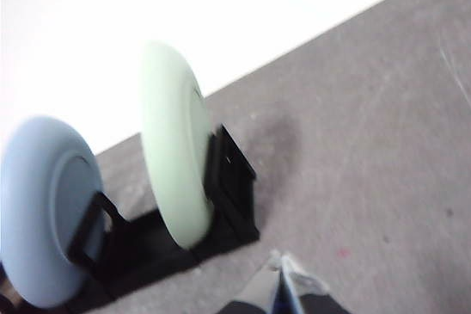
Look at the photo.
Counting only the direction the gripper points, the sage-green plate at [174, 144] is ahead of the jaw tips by 187 mm.
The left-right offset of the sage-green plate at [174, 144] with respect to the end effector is 85 mm to the left.
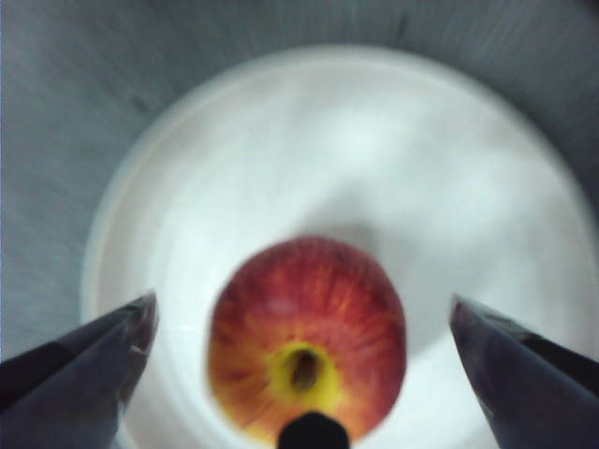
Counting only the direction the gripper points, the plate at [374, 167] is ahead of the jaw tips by 56 mm.
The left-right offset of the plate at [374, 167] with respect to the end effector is 28 mm to the right.
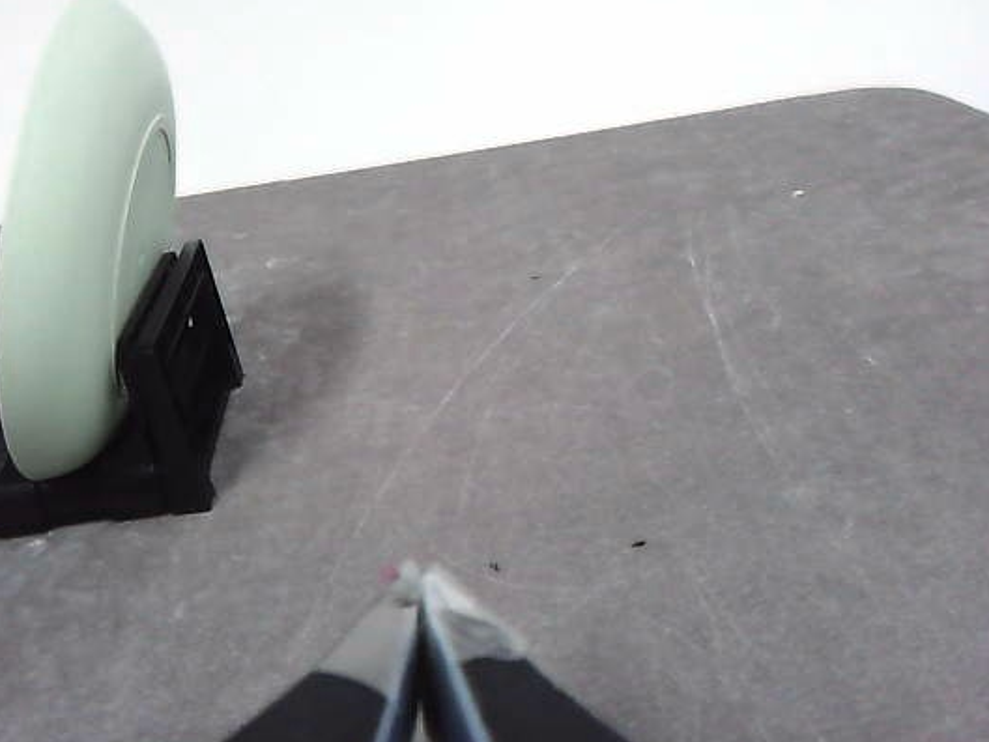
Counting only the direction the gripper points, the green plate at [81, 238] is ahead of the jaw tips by 173 mm.
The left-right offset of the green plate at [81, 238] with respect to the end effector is 114 mm to the left.
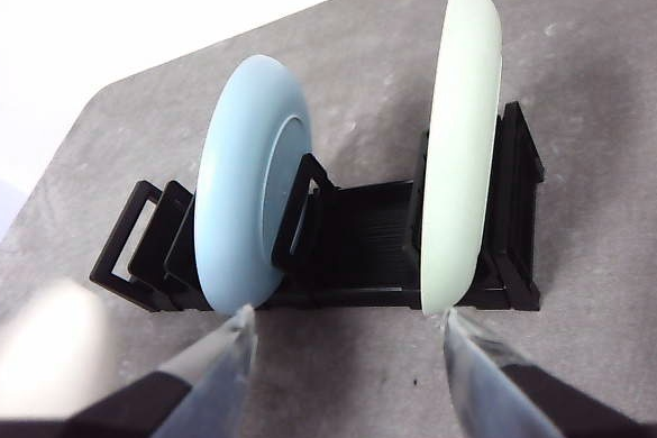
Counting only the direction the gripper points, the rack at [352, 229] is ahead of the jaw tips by 311 mm.
